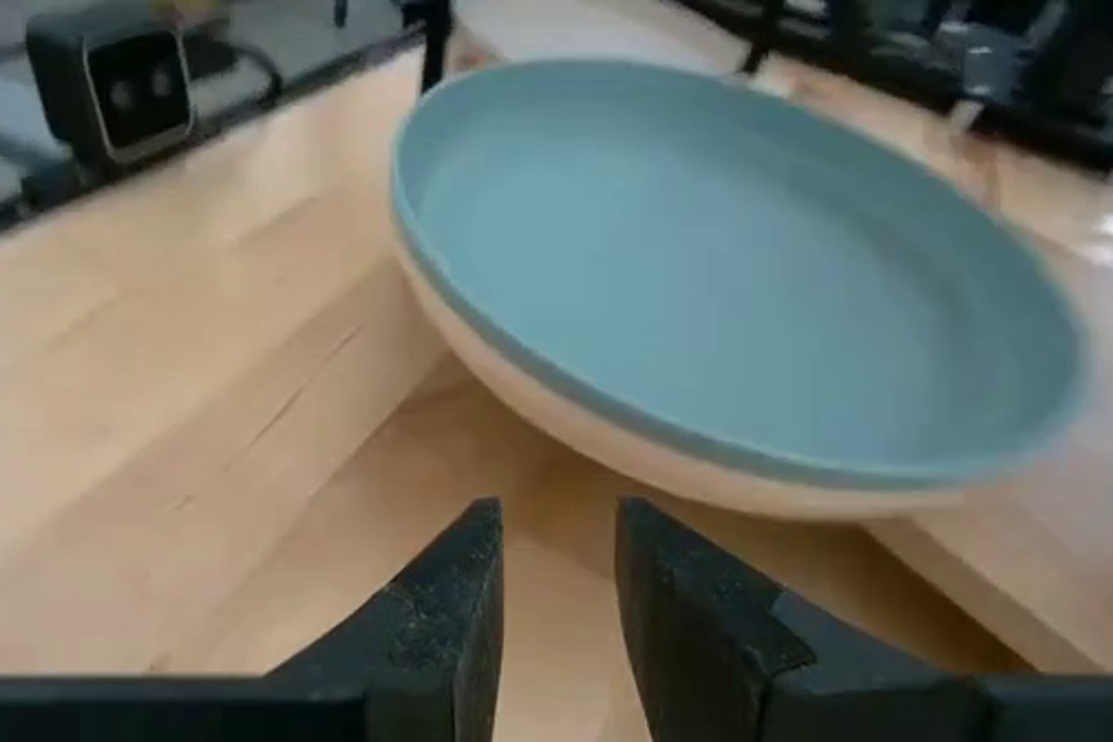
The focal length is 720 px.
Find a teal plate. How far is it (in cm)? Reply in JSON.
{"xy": [716, 266], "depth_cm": 23.3}
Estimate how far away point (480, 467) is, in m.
0.210
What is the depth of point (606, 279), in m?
0.222
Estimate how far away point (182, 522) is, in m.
0.180
